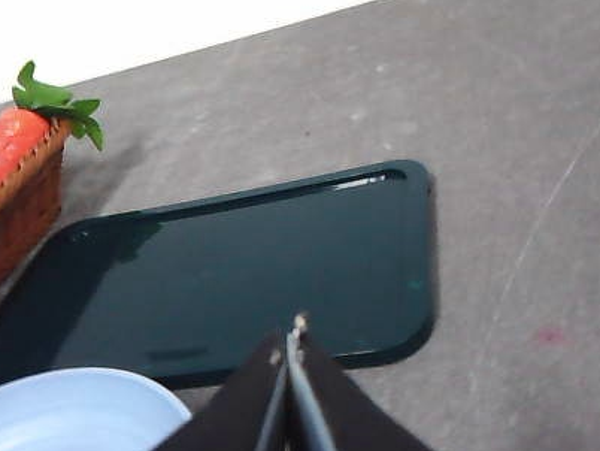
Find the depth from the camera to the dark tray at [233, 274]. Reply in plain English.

That's 37.8 cm.

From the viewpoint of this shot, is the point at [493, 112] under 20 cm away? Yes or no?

No

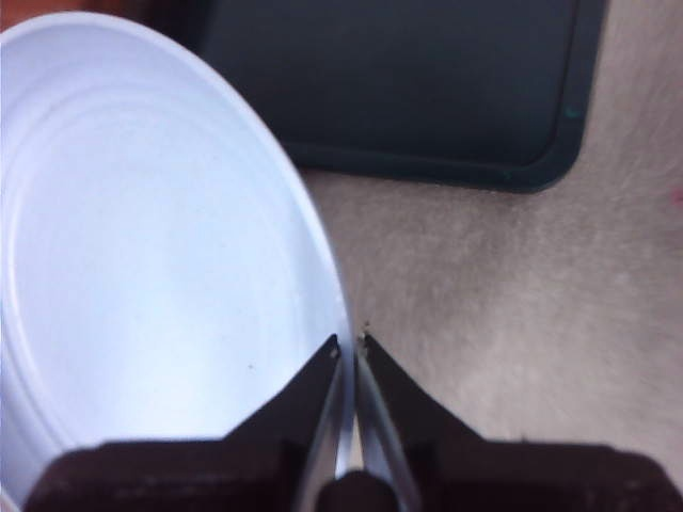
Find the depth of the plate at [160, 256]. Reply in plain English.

That's 17.2 cm.

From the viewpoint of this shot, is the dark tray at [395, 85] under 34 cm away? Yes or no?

Yes

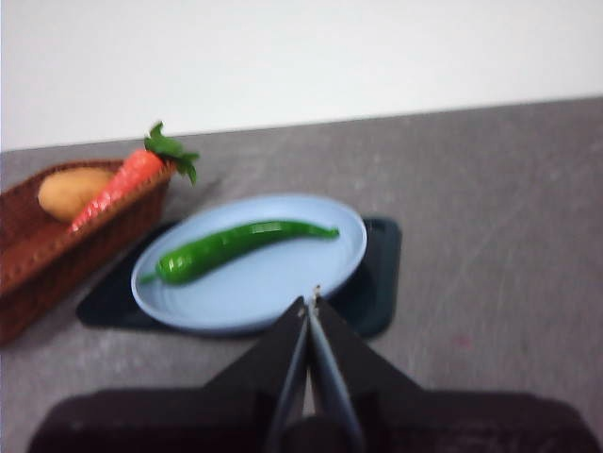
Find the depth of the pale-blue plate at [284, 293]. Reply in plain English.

That's 34.4 cm.

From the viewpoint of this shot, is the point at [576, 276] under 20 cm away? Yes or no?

No

